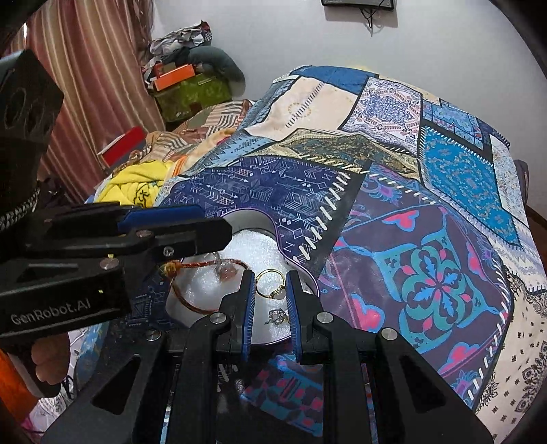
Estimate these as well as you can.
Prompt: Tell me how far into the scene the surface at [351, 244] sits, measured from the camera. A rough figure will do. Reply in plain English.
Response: It's 0.15 metres away.

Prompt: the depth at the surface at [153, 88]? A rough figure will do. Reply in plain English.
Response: 1.18 metres from the camera.

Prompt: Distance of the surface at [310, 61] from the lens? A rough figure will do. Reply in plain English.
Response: Roughly 1.02 metres from the viewpoint.

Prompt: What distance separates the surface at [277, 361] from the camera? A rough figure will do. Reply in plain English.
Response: 0.12 metres.

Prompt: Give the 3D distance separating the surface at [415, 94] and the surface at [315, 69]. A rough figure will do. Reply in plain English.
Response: 0.31 metres or so.

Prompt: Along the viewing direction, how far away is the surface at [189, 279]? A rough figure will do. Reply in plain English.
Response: It's 0.14 metres away.

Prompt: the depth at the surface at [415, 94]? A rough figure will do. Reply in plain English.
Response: Around 0.40 metres.

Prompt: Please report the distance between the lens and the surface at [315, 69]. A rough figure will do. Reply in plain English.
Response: Estimated at 0.49 metres.

